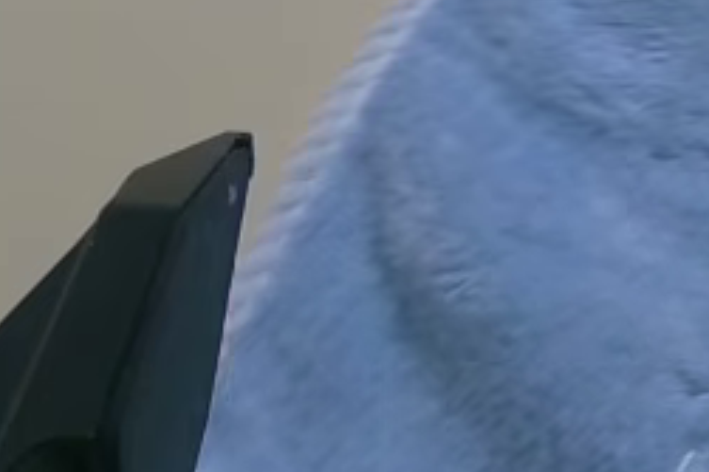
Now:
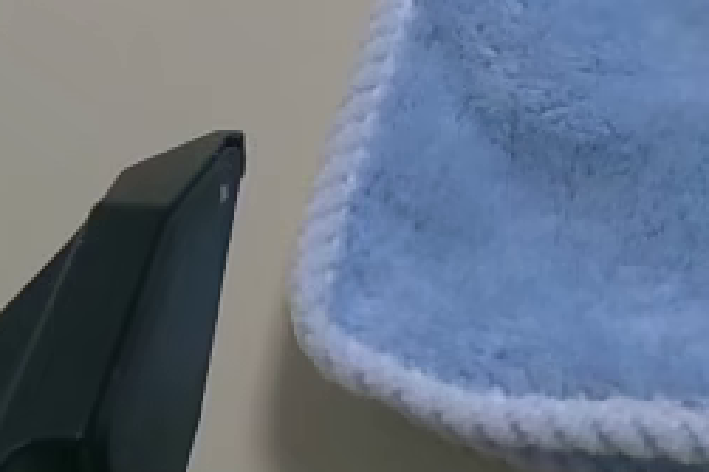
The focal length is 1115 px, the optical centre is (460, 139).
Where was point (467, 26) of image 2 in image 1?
[394, 150]
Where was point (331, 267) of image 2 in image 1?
hidden
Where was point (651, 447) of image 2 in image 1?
out of view
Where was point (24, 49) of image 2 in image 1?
out of view
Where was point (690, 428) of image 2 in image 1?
out of view
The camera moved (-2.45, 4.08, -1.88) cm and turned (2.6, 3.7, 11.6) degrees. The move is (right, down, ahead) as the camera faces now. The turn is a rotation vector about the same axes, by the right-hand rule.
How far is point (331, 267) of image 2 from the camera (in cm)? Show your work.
In image 1: hidden, so can't triangulate
Depth by eye ≈ 20.0 cm
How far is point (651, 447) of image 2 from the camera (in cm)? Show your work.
In image 1: out of view, so can't triangulate
Depth by eye ≈ 17.2 cm
